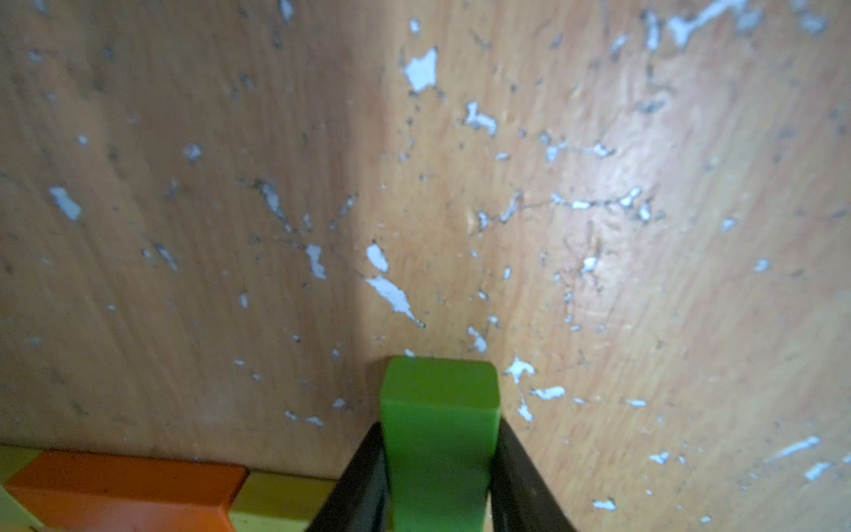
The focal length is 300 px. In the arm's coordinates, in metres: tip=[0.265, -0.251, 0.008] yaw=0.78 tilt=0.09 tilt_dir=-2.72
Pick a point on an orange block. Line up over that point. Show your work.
Orange block: at (124, 483)
Where the gripper would land: (435, 438)
Gap right in the image ≈ -0.110 m
Gap up in the image ≈ -0.023 m
Image right, in the arm's axes = (cos(yaw), sin(yaw)) = (cos(0.78), sin(0.78)) = (0.711, 0.703)
Image up, in the arm's axes = (-sin(yaw), cos(yaw)) = (-0.703, 0.711)
Move = gap right × image right + gap up × image up = -0.110 × (0.711, 0.703) + (-0.023) × (-0.703, 0.711) = (-0.062, -0.094) m
Target = tip + move = (0.265, -0.251) + (-0.062, -0.094) = (0.203, -0.345) m
Length of the move = √((-0.062)² + (-0.094)²) = 0.113 m
Already lined up (within 0.02 m)? 0.113 ≥ 0.02, so no
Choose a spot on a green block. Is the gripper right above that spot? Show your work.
Green block: at (440, 415)
Where the gripper would land: (435, 438)
Gap right in the image ≈ 0.003 m
Gap up in the image ≈ 0.025 m
Image right, in the arm's axes = (cos(yaw), sin(yaw)) = (cos(0.78), sin(0.78)) = (0.711, 0.703)
Image up, in the arm's axes = (-sin(yaw), cos(yaw)) = (-0.703, 0.711)
Move = gap right × image right + gap up × image up = 0.003 × (0.711, 0.703) + 0.025 × (-0.703, 0.711) = (-0.015, 0.020) m
Target = tip + move = (0.265, -0.251) + (-0.015, 0.020) = (0.250, -0.231) m
Length of the move = √((-0.015)² + 0.020²) = 0.025 m
Lined up (within 0.02 m)? 0.025 ≥ 0.02, so no
